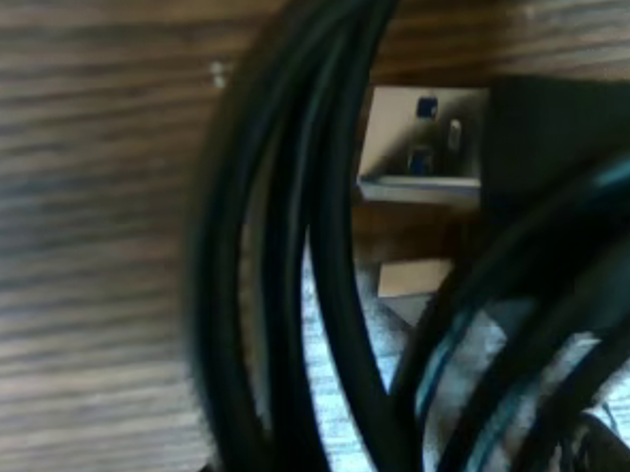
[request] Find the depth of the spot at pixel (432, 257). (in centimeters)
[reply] roughly 8.4 cm
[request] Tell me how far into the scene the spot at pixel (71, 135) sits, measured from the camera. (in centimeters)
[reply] roughly 8.5 cm
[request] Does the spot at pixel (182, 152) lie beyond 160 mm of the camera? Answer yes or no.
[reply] no
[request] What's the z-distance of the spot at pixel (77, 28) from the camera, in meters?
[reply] roughly 0.078 m
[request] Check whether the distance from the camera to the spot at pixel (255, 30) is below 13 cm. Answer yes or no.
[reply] yes
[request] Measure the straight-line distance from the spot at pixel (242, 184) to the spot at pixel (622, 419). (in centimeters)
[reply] roughly 6.8 cm
